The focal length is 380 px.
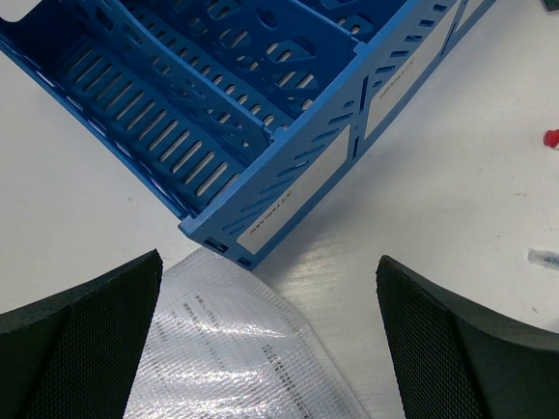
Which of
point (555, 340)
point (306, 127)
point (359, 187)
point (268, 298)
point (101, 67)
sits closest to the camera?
point (555, 340)

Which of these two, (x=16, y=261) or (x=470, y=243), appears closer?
(x=470, y=243)

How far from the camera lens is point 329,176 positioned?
0.24 meters

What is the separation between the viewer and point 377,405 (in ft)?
0.77

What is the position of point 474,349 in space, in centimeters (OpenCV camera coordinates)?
(3.7, 2.7, 7.1)

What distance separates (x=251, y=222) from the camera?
0.19 metres

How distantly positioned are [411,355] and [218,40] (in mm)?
248

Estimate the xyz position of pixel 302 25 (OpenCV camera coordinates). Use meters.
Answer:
(0.011, -0.087, 0.179)

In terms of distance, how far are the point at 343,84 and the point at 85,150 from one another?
0.24 m

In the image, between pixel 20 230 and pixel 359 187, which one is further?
pixel 20 230

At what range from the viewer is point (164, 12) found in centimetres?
30.8

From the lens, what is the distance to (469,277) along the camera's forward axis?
0.25 metres

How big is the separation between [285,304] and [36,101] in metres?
0.28

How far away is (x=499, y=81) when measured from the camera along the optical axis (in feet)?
0.92

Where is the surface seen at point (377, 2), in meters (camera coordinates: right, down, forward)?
(0.053, -0.112, 0.204)

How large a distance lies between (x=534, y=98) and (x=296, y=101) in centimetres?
17.4

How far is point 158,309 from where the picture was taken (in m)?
0.26

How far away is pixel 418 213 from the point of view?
0.860 ft

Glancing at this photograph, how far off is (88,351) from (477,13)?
319mm

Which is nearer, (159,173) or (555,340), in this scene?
(555,340)

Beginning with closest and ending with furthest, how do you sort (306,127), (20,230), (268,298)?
(306,127), (268,298), (20,230)

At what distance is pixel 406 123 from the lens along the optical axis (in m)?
0.28

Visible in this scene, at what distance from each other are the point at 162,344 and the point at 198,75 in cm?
18.1
